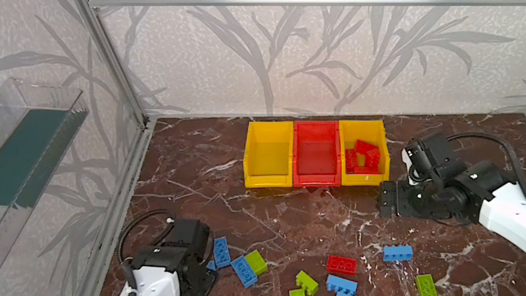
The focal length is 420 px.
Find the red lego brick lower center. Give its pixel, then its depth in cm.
(347, 266), 92.2 cm
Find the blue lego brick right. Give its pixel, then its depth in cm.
(392, 253), 93.2 cm
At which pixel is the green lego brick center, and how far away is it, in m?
(305, 282), 0.886 m
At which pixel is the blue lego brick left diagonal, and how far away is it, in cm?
(246, 274), 90.3 cm
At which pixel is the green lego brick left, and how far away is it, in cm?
(254, 260), 93.0 cm
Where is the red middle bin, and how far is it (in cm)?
(317, 144), 117.6 cm
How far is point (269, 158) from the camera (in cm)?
112.2
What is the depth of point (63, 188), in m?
0.923
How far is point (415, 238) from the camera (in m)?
0.983
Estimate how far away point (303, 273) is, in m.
0.894
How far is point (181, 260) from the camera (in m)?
0.598
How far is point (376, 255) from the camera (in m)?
0.953
